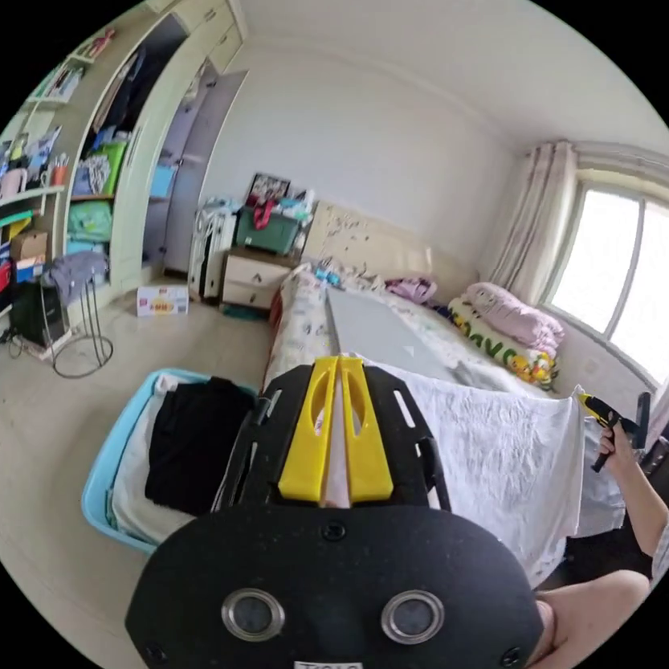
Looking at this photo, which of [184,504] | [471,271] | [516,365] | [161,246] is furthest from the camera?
[471,271]

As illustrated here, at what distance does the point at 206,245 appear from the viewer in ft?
5.475

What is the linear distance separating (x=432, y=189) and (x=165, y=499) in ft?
10.426

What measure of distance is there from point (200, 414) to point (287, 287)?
1.221m

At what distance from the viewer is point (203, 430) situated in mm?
537

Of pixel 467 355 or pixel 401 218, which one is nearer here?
pixel 467 355

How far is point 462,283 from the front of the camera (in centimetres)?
258.7

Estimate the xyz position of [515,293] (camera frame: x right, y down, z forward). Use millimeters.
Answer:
(1948, -482, 1948)

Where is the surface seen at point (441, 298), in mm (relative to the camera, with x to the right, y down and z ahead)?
(1278, -450, 2511)

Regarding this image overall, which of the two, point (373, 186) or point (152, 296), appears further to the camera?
point (373, 186)

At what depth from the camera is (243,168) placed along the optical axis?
6.273ft

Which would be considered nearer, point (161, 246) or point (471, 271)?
point (161, 246)

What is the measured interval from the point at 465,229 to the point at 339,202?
5.236ft

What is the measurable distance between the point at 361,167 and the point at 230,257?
1.660 metres

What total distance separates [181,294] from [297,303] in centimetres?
115.6

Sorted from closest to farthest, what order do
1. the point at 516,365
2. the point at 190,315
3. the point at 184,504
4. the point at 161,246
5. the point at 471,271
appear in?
the point at 184,504 < the point at 516,365 < the point at 190,315 < the point at 161,246 < the point at 471,271

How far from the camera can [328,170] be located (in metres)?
2.046

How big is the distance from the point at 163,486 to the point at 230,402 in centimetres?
34.0

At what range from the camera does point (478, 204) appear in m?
2.256

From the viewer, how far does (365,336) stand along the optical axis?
959 millimetres

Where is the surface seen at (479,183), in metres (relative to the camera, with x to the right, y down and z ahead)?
(1.802, -1.953, 2.134)

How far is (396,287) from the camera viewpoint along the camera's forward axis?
232.2cm

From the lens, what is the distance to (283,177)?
2024 millimetres
